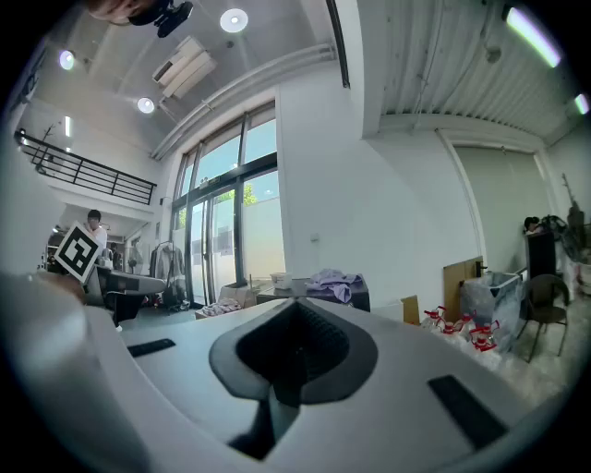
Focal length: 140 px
### The surface at (208, 163) is how far from the camera (cm)?
313

### Report the depth value at the surface at (243, 139). (in cm)
268

### Camera distance of the surface at (333, 147) (cm)?
159

### From the camera's viewpoint, is the surface at (335, 143) closer in than the surface at (253, 216)? Yes or no?
yes

### Please give distance of the surface at (253, 216) from the surface at (175, 260). (in cm)
227

### Camera-to-surface at (175, 260) range (cm)?
256

### How far into the scene is the surface at (381, 279), counting from the camera (cm)?
125

